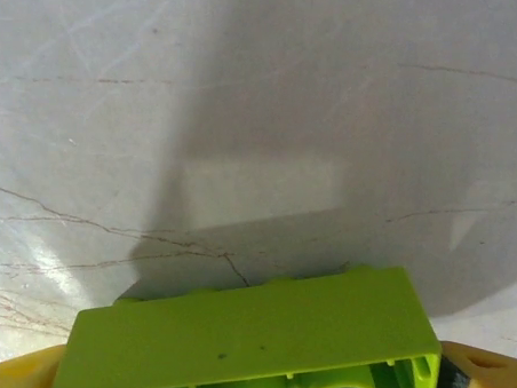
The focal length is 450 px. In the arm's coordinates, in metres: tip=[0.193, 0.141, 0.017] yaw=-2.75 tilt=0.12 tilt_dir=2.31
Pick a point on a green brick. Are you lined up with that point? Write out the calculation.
Green brick: at (262, 323)
Where the gripper would land: (252, 367)
Offset right in the image ≈ 0.001 m
Offset up in the image ≈ 0.019 m
Image right, in the arm's axes = (cos(yaw), sin(yaw)) = (cos(-2.75), sin(-2.75)) = (-0.924, -0.382)
Image up, in the arm's axes = (-sin(yaw), cos(yaw)) = (0.382, -0.924)
Move = offset right * image right + offset up * image up = 0.001 * (-0.924, -0.382) + 0.019 * (0.382, -0.924) = (0.006, -0.018) m
Goal = tip + move = (0.193, 0.141) + (0.006, -0.018) = (0.199, 0.123) m
Distance to move = sqrt(0.006^2 + (-0.018)^2) = 0.019 m
Lined up (within 0.02 m)? 0.019 < 0.02, so yes
